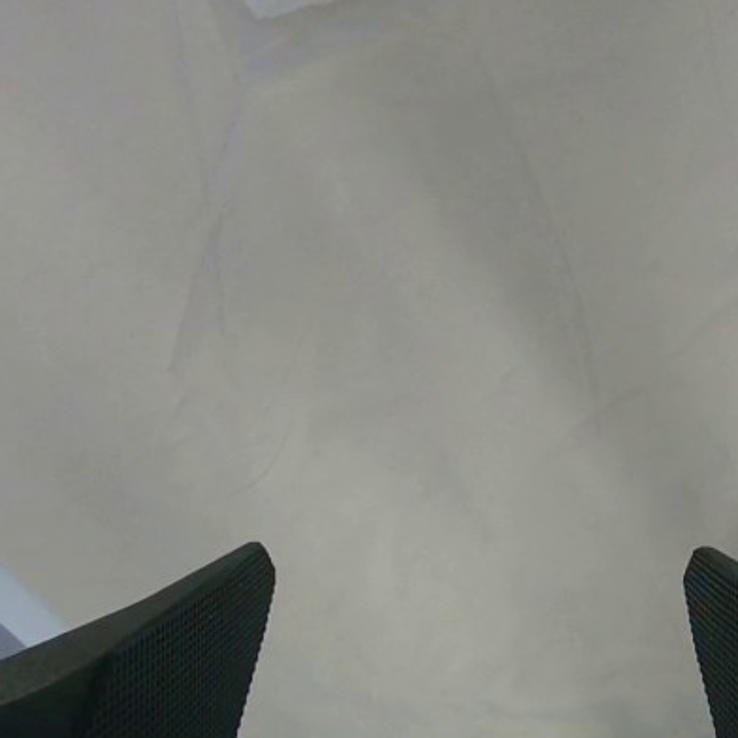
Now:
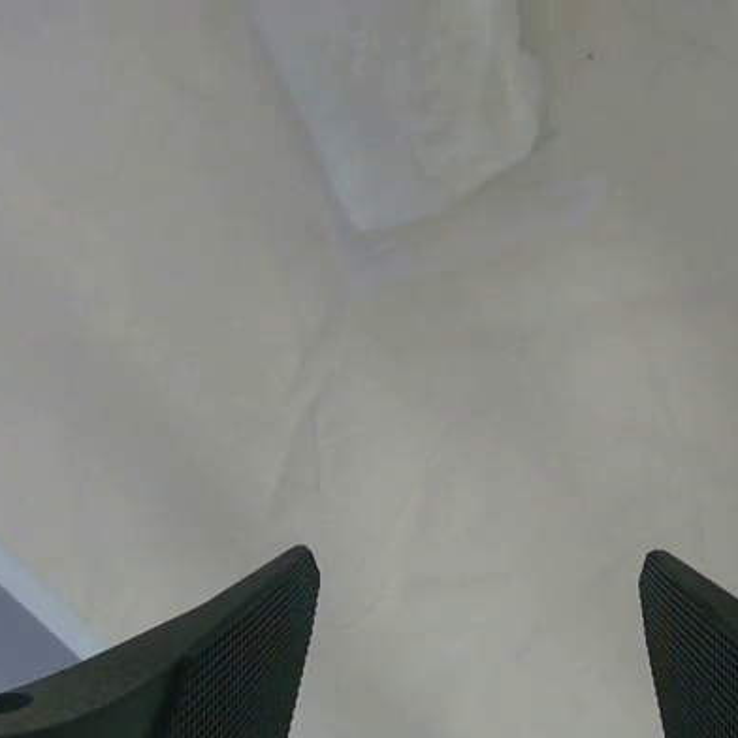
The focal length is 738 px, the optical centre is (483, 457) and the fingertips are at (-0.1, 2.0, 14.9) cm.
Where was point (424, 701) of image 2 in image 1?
[338, 565]
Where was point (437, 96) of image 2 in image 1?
out of view
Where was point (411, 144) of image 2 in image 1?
out of view
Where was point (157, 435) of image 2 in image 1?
[55, 287]
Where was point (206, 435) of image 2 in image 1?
[106, 280]
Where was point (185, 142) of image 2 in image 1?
out of view
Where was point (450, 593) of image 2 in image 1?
[358, 426]
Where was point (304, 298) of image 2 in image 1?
[201, 113]
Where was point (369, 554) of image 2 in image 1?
[275, 393]
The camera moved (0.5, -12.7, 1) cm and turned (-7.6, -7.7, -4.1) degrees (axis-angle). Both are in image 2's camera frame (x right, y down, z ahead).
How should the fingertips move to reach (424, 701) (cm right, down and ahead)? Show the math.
Same point in image 1: (338, 565)
Lens distortion: small
Corrected for the turn = (338, 565) rotated by (7.6, 7.7, 4.1) degrees = (436, 458)
Parallax in y = 458 − 701 = -243 px
Pixels from centre = 458 − 457 = 1 px
Depth = (focal length × move down − pixels from centre × move ahead) / parallax = (738 × (-12.7) − 1 × 1) / (-243) = (-9372.6 − 1) / (-243) = -9373.6 / (-243) = 38.6 cm
Right of the camera = (x − centre x) × depth / focal length = (424 − 483) × 38.6 / 738 = -3.1 cm
Down from the camera = (y − centre y) × depth / focal length = (701 − 457) × 38.6 / 738 = 12.8 cm
From the fingertips = (right, down, depth) − fingertips = (-3.1, 12.8, 38.6) − (-0.1, 2.0, 14.9) = (-3.0, 10.8, 23.7) cm
If I closed now, would that point be between the fingertips? no
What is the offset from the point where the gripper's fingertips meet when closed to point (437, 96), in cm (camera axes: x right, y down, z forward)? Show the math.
Same point in image 1: out of view, so can't triangulate
Estimated depth ≈ 23.5 cm
Right of the camera = (x − centre x) × depth / focal length = (437 − 483) × 23.5 / 738 = -1.5 cm
Down from the camera = (y − centre y) × depth / focal length = (96 − 457) × 23.5 / 738 = -11.5 cm
From the fingertips = (right, down, depth) − fingertips = (-1.5, -11.5, 23.5) − (-0.1, 2.0, 14.9) = (-1.4, -13.5, 8.6) cm
If I closed now, would that point be between the fingertips? no
